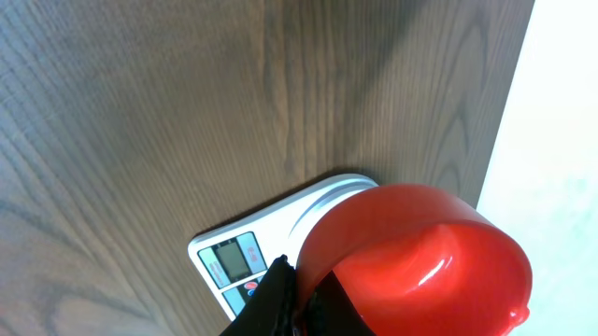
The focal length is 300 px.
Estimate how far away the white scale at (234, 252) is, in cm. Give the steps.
Real span ≈ 16.7 cm
Opposite edges: (207, 284), (331, 177)
Apparent span = √((331 - 207)² + (284 - 177)²) = 164 px
Depth = focal length × real span / apparent span = 300 × 16.7 / 164 = 30.5 cm
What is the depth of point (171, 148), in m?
0.233
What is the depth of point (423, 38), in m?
0.299
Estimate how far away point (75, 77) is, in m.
0.182
